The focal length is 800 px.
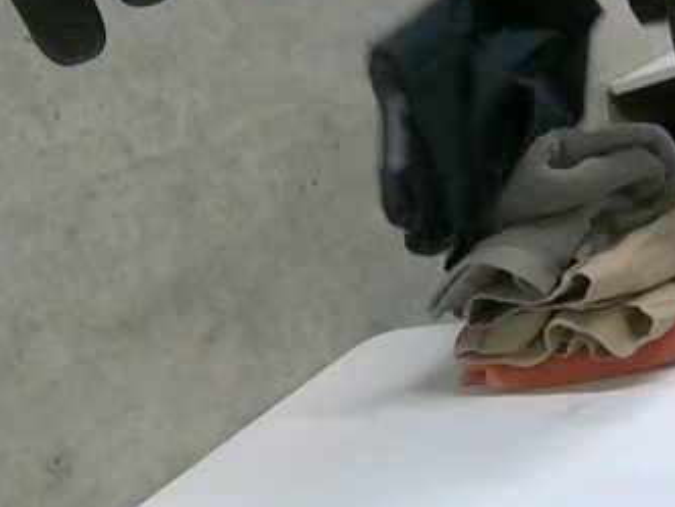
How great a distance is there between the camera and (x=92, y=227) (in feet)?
2.55

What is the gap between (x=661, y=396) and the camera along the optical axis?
0.58 m

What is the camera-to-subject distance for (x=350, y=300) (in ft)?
3.37

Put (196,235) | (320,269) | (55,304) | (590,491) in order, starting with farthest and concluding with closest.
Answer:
(320,269)
(196,235)
(55,304)
(590,491)

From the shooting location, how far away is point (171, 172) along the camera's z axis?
85.2cm

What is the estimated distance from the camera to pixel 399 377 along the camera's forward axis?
83.6 cm

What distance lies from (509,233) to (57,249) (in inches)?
16.19

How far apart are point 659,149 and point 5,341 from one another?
575 mm

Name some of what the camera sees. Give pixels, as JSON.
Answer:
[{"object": "dark garment", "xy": [464, 110]}]

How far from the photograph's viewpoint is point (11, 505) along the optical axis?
68.8 cm

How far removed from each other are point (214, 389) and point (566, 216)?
41.9 cm

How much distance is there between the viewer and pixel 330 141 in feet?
3.42

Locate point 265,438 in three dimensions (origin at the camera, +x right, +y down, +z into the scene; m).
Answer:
(-0.071, 0.183, 0.808)

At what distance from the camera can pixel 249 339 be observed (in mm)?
896

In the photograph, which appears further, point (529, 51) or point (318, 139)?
point (318, 139)

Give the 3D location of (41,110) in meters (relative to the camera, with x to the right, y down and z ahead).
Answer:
(-0.278, -0.135, 0.756)

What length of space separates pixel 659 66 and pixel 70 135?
4.882 ft

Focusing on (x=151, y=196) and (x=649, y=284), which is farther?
(x=151, y=196)
